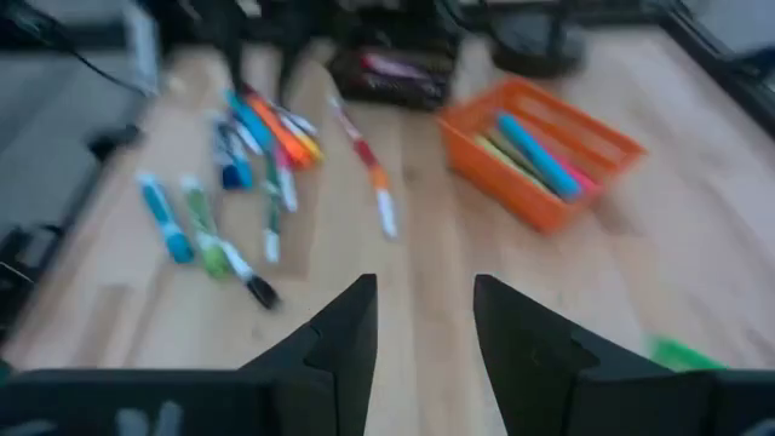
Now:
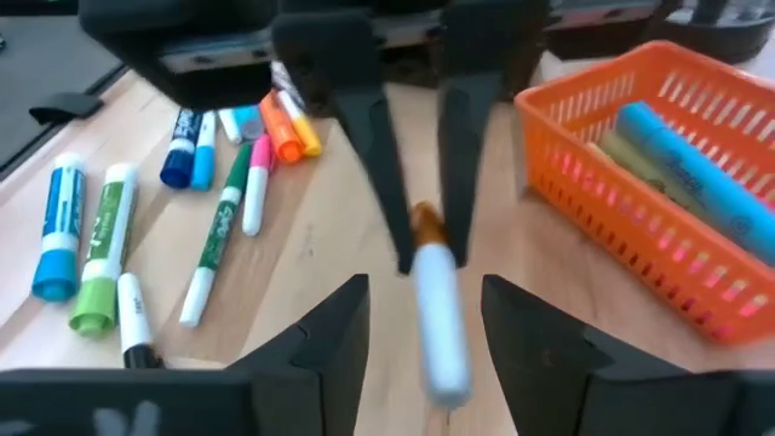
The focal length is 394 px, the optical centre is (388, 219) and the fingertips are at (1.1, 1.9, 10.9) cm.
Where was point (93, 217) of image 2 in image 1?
[186, 211]
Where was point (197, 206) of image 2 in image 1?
[251, 198]
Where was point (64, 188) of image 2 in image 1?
[160, 196]
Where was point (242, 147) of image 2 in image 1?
[266, 157]
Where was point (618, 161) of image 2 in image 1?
[497, 147]
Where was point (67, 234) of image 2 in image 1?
[174, 223]
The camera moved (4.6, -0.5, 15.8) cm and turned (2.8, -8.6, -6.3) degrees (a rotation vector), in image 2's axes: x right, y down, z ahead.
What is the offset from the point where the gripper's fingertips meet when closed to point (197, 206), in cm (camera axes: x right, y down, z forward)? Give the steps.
Same point in image 1: (251, 198)
Lens distortion: small
Corrected for the turn = (251, 198) rotated by (-2.8, 8.6, 6.3) degrees = (316, 207)
Shift in x = 316 - 197 = 119 px
Pixels from centre = 316 - 388 = -72 px
Depth = (focal length * move right - pixels from centre * move ahead) / shift = (394 * 4.6 - (-72) * 15.8) / 119 = (1812.4 - (-1137.6)) / 119 = 2950 / 119 = 24.8 cm
Right of the camera = (x - centre x) * depth / focal length = (197 - 388) * 24.8 / 394 = -12.0 cm
Down from the camera = (y - centre y) * depth / focal length = (206 - 219) * 24.8 / 394 = -0.8 cm
From the fingertips = (right, down, depth) - fingertips = (-12.0, -0.8, 24.8) - (1.1, 1.9, 10.9) = (-13.1, -2.7, 13.9) cm
Is that point where the fingertips would close? no
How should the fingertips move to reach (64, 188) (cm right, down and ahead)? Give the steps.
Same point in image 1: (160, 196)
Lens distortion: small
Corrected for the turn = (160, 196) rotated by (-2.8, 8.6, 6.3) degrees = (236, 196)
Shift in x = 236 - 64 = 172 px
Pixels from centre = 236 - 388 = -152 px
Depth = (focal length * move right - pixels from centre * move ahead) / shift = (394 * 4.6 - (-152) * 15.8) / 172 = (1812.4 - (-2401.6)) / 172 = 4214 / 172 = 24.5 cm
Right of the camera ~ -20.4 cm
Down from the camera ~ -2.0 cm
From the fingertips = (right, down, depth) - fingertips = (-20.4, -2.0, 24.5) - (1.1, 1.9, 10.9) = (-21.5, -3.9, 13.6) cm
Is that point where the fingertips would close? no
